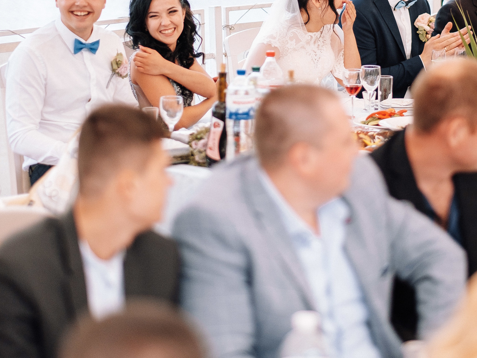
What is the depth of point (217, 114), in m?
6.082
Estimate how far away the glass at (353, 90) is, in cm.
693.5
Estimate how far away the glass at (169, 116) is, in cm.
616.2
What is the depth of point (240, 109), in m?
6.029
